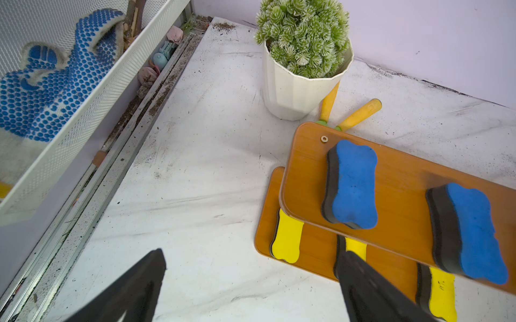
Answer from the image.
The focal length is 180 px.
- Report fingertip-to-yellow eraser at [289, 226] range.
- around 183 mm
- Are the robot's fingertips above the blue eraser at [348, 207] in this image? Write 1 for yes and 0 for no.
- 0
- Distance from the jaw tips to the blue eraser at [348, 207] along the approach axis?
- around 50 mm
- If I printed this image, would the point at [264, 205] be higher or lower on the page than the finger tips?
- higher
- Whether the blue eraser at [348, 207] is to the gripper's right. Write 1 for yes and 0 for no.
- 1
